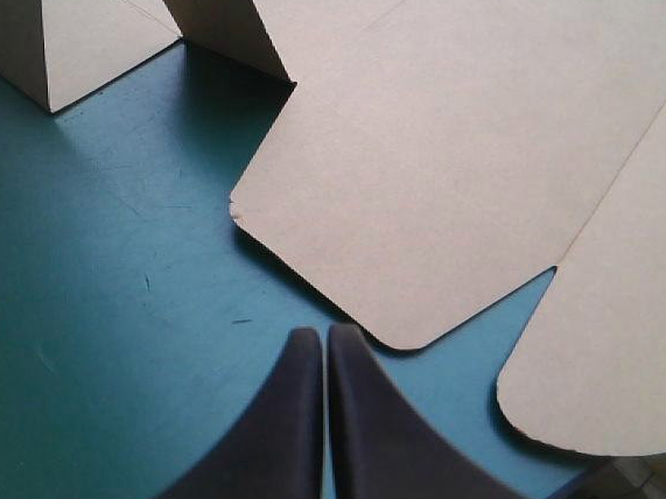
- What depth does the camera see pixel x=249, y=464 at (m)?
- 0.072 m
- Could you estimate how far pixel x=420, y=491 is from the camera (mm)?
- 65 mm
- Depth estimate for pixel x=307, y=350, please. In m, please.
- 0.105 m
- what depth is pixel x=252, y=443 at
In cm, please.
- 7.7 cm
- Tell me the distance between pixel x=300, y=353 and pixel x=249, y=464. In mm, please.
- 32 mm
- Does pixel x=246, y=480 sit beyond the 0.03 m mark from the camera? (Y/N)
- Y
